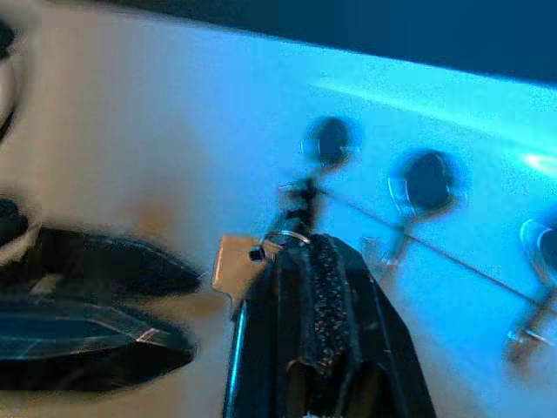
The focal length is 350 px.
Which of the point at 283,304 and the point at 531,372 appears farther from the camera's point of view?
the point at 531,372

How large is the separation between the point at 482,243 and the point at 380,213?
1.31 inches

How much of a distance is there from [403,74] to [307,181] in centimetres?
5.4

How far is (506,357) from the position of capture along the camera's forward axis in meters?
0.100

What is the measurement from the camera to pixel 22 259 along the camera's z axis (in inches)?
5.52

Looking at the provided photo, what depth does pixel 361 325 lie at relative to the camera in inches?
2.76

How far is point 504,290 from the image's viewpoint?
103mm

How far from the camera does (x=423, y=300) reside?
11.5 cm

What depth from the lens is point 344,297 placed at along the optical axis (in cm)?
7.5

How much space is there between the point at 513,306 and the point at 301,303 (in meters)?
0.069

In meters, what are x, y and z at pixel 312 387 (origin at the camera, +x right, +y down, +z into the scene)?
(0.006, 0.033, 0.063)

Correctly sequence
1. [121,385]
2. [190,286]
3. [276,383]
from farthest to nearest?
[190,286], [121,385], [276,383]

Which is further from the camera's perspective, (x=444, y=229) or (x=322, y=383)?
(x=444, y=229)

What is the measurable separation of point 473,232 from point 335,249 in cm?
5.0

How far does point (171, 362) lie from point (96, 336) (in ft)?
0.071

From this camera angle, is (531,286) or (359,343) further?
(531,286)

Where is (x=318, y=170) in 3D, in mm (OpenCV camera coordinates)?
(16, -14, 144)

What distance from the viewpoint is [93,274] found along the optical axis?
0.458ft

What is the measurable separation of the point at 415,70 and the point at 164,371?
5.00 inches

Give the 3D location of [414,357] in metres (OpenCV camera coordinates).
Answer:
(0.026, 0.030, 0.068)

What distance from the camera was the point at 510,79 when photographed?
0.328ft

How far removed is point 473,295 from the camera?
0.107 meters

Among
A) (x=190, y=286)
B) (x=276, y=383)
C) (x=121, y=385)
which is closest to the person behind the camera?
(x=276, y=383)
